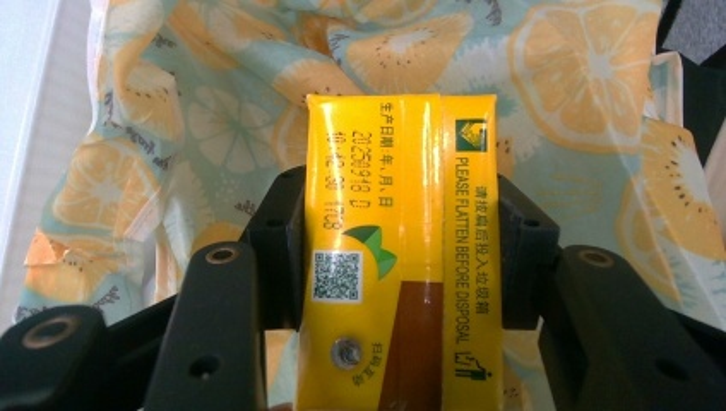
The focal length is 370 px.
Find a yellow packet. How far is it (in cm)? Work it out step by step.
Location: (401, 329)
Edges: (307, 251), (497, 251)
Size in pixels = 497 − 307 = 190 px
True size ≈ 4.3 cm
Distance from the camera = focal length × true size / size in pixels = 370 × 4.3 / 190 = 8.4 cm
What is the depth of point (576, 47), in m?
0.104
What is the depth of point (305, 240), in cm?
8.6
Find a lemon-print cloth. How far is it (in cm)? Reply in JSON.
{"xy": [208, 67], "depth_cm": 13.1}
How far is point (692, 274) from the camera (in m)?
0.100
